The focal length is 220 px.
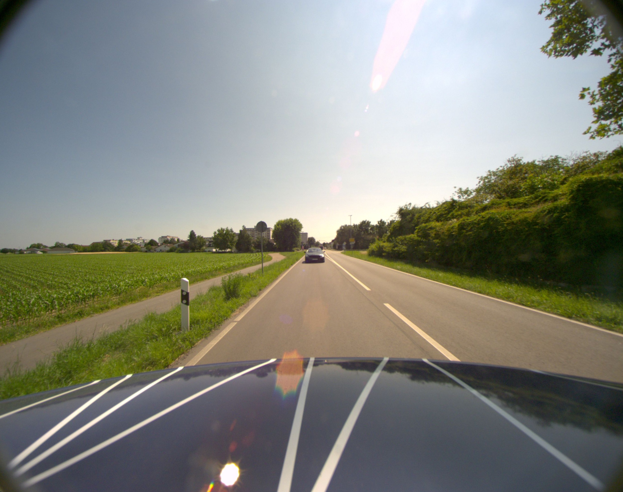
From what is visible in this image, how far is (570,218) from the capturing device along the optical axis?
260 inches

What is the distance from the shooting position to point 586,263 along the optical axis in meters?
6.42

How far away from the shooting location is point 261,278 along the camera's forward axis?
10.9 m

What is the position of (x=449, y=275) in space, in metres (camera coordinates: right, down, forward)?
(6.99, 1.38, 11.14)

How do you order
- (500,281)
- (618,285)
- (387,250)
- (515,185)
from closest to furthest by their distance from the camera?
(618,285) < (500,281) < (515,185) < (387,250)

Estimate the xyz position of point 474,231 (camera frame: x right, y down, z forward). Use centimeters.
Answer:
(765, -80, 1038)

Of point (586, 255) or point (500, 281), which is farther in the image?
point (500, 281)

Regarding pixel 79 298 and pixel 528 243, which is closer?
pixel 528 243

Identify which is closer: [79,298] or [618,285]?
[618,285]

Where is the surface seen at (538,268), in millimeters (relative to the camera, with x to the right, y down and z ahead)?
(7869, 710, 7611)

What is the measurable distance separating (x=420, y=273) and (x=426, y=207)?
14280 millimetres

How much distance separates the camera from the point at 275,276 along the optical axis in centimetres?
1138

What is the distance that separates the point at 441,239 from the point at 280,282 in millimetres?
9912

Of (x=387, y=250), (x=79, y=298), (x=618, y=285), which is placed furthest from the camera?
(x=387, y=250)

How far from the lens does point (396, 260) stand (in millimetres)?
20869

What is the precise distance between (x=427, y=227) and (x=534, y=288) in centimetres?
801

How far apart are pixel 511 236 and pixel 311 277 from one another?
856cm

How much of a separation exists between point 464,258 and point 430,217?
7.03 metres

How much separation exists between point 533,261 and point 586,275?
4.59ft

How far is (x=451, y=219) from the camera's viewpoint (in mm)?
14238

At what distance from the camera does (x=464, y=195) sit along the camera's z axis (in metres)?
18.6

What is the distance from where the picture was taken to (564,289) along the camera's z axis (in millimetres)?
6994

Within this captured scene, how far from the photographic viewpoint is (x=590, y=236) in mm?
6334
